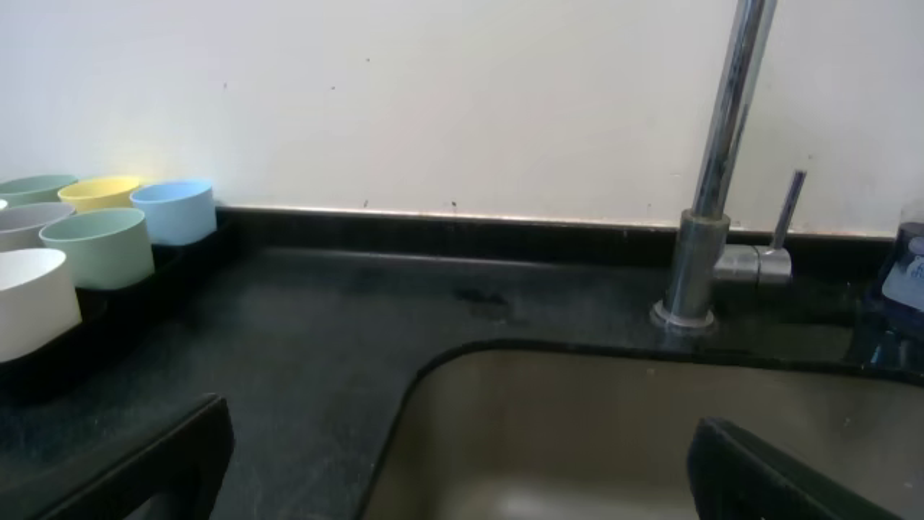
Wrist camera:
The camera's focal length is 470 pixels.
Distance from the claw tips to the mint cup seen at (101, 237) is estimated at 40 cm.
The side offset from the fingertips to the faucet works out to 18 cm to the right.
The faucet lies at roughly 38 cm from the camera.
